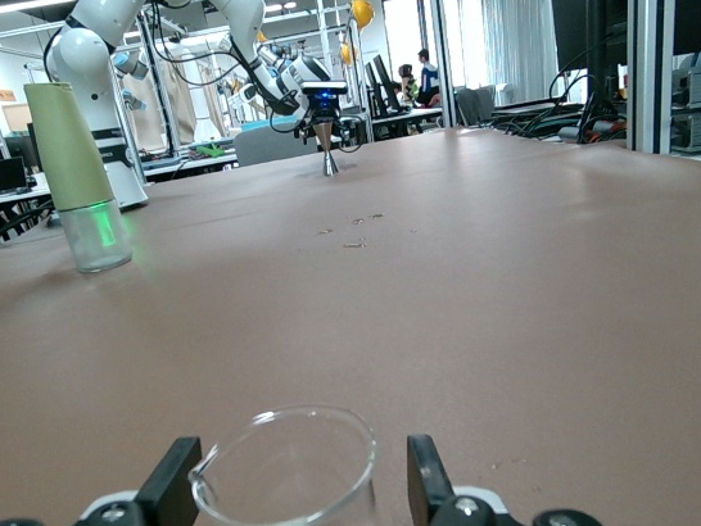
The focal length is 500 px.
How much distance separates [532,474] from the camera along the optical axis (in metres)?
0.19

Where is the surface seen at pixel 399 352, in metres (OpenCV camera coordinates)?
(0.030, 0.055, 0.303)

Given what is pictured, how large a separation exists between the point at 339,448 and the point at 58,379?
0.24m

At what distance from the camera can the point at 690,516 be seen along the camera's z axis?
16.6cm

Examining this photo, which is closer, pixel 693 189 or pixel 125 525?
pixel 125 525

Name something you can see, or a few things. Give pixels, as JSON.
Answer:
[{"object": "upright clear glass beaker", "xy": [295, 488]}]

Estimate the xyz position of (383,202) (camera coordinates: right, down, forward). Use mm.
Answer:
(49, -91, 750)

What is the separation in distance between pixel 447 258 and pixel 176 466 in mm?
356

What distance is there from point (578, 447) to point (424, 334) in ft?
0.43

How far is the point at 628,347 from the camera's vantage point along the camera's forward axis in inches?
10.54

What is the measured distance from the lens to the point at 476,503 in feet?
0.36

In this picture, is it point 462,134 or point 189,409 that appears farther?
point 462,134

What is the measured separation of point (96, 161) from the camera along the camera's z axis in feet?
2.03

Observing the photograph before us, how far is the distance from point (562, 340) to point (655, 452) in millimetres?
96

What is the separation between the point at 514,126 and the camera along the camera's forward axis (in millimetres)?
1408

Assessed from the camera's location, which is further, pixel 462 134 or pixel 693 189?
pixel 462 134

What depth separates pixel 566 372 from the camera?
10.03 inches

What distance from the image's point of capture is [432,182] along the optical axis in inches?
32.85
